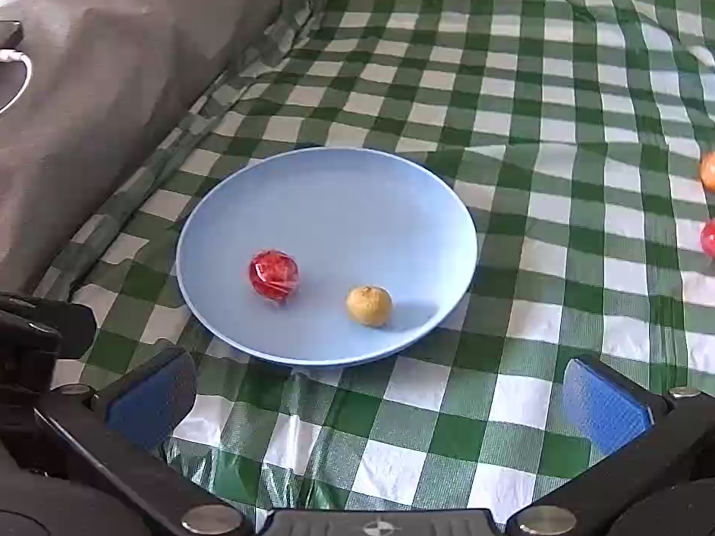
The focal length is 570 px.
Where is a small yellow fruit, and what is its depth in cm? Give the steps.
Location: (369, 306)
Edge pixels: (345, 298), (391, 313)
Size in the image = √((391 − 345)² + (313 − 298)²) = 48 px
Physical size ≈ 2.8 cm
Distance = focal length × physical size ÷ size in the image = 570 × 2.8 ÷ 48 = 33.2 cm
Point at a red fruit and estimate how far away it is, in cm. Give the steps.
Location: (274, 276)
Edge pixels: (251, 260), (294, 289)
Size in the image = √((294 − 251)² + (289 − 260)²) = 52 px
Physical size ≈ 3.2 cm
Distance = focal length × physical size ÷ size in the image = 570 × 3.2 ÷ 52 = 35.1 cm
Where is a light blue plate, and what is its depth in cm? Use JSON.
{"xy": [341, 200], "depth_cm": 42.3}
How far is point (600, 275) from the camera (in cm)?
37.3
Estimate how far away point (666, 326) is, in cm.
33.7
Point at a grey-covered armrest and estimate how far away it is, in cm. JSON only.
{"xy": [83, 79], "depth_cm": 36.7}
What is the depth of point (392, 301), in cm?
35.6
